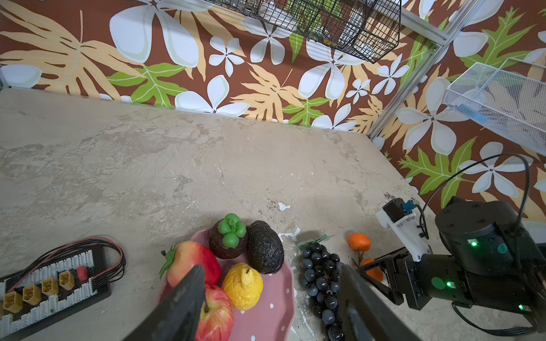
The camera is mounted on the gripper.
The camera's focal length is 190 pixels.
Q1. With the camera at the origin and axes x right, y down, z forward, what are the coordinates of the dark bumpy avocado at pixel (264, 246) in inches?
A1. (-0.4, 4.4, 11.5)

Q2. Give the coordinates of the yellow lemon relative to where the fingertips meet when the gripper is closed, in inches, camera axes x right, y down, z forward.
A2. (-1.5, 3.6, 6.2)

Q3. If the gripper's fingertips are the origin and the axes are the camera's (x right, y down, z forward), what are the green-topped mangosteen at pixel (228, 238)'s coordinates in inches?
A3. (-2.5, 1.8, 7.3)

